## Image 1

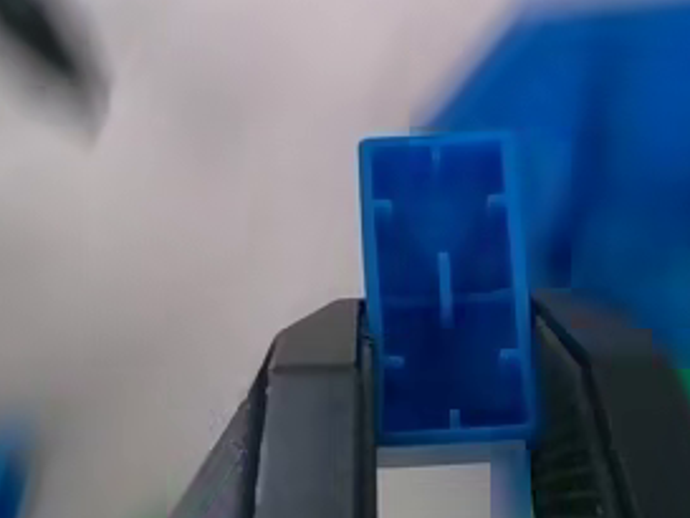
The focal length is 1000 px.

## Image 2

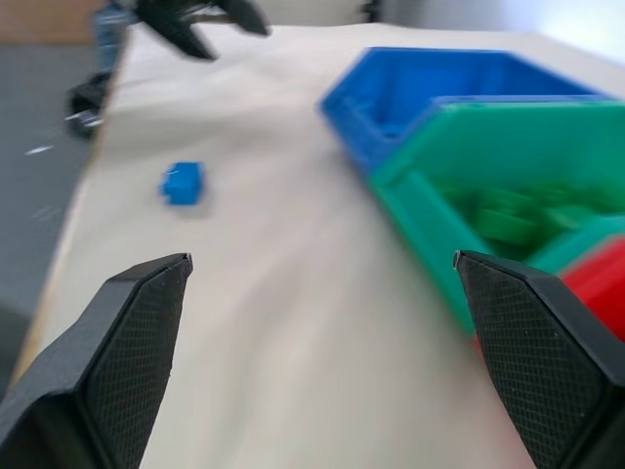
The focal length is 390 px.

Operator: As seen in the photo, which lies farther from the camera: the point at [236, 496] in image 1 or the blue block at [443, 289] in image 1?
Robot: the blue block at [443, 289] in image 1
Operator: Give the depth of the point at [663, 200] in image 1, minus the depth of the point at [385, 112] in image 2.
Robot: -5.4 centimeters
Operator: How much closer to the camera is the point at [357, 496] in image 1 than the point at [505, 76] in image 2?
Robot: 27.2 centimeters
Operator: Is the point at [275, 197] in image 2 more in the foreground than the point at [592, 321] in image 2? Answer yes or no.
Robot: no
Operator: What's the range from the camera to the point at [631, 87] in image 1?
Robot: about 26.9 centimeters
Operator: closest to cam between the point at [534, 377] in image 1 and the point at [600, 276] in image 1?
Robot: the point at [534, 377] in image 1
